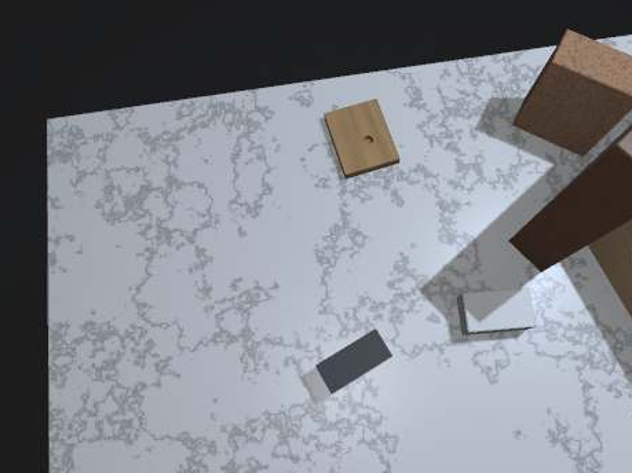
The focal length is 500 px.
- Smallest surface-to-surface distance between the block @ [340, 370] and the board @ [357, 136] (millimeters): 132 mm
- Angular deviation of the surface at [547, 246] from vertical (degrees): 0 deg
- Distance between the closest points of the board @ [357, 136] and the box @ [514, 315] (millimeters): 125 mm
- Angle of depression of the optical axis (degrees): 73 deg
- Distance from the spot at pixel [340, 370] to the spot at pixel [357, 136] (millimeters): 197 mm
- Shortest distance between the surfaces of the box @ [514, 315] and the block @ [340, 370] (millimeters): 59 mm
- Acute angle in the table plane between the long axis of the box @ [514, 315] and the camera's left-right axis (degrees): 4 deg
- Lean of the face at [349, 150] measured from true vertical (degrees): 90 deg
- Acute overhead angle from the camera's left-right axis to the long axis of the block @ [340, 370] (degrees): 30 deg
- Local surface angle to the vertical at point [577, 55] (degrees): 90 deg
